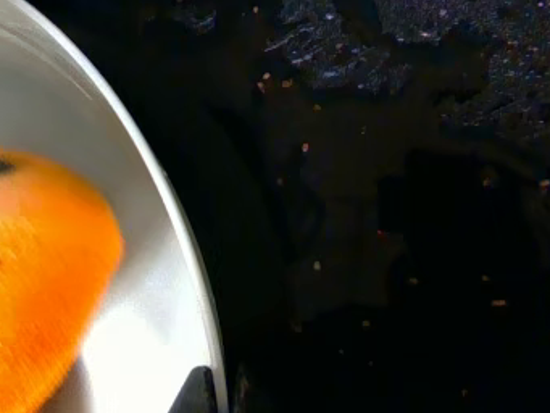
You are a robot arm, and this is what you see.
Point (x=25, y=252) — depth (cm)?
7.4 centimeters
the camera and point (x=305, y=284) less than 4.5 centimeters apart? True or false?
false
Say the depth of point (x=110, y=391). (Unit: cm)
10.4 centimeters
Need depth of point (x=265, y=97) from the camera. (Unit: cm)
9.8 centimeters
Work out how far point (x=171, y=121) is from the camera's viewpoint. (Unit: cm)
10.2 centimeters
